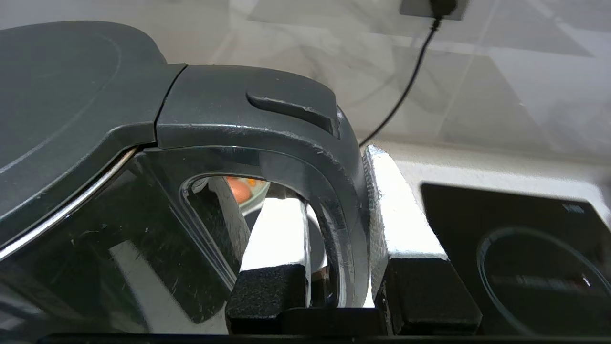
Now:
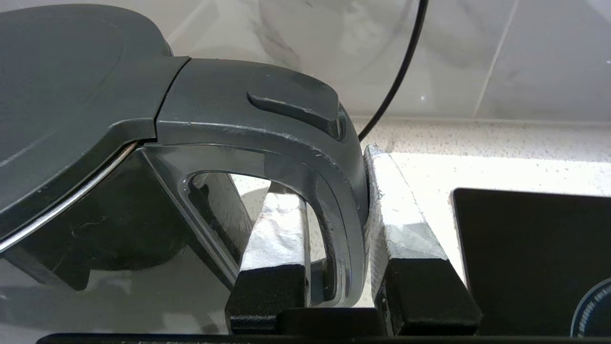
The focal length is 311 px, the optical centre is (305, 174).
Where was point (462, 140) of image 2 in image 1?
[426, 153]
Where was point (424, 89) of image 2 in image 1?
[406, 121]
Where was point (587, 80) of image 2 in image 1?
[493, 124]
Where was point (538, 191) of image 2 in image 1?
[467, 186]
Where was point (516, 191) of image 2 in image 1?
[456, 185]
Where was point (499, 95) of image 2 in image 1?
[448, 128]
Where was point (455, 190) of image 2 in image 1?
[422, 184]
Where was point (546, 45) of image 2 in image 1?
[473, 104]
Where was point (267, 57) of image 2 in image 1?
hidden
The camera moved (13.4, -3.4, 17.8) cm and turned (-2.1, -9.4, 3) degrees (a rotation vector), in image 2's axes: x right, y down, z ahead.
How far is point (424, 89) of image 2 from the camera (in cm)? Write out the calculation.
Same point in image 1: (406, 121)
Lens distortion: small
Corrected for the turn = (406, 121) rotated by (2.1, 9.4, -3) degrees = (464, 98)
Parallax in x = 464 - 424 = 40 px
Pixels from centre = 464 - 305 = 159 px
Depth = (focal length · move right - pixels from centre · move ahead) / parallax = (311 · 13.4 - 159 · 17.8) / 40 = (4167.4 - 2830.2) / 40 = 1337.2 / 40 = 33.4 cm
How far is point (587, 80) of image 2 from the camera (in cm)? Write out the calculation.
Same point in image 1: (493, 124)
Lens distortion: small
Corrected for the turn = (493, 124) rotated by (2.1, 9.4, -3) degrees = (569, 93)
Parallax in x = 569 - 587 = -18 px
Pixels from centre = 569 - 305 = 264 px
Depth = (focal length · move right - pixels from centre · move ahead) / parallax = (311 · 13.4 - 264 · 17.8) / (-18) = (4167.4 - 4699.2) / (-18) = -531.8 / (-18) = 29.5 cm
